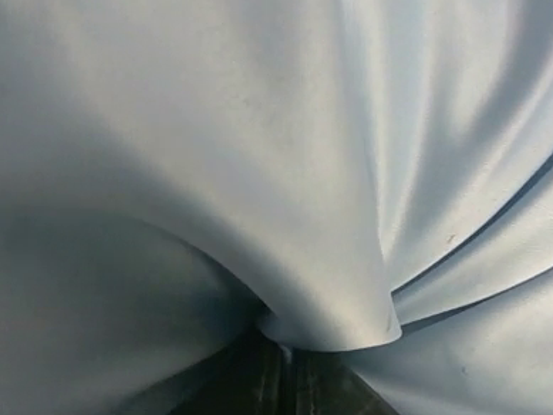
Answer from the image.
true distance the pillowcase at (120, 122) to the spot at pixel (324, 122) - 38 millimeters
the spot at pixel (324, 122) observed depth - 120 millimeters
depth of the pillowcase at (120, 122) - 110 millimeters
camera-to-spot at pixel (226, 30) distance - 114 millimeters
estimated depth of the spot at pixel (496, 154) - 142 millimeters
larger camera distance the spot at pixel (263, 37) or the spot at pixel (410, 142) - The spot at pixel (410, 142)
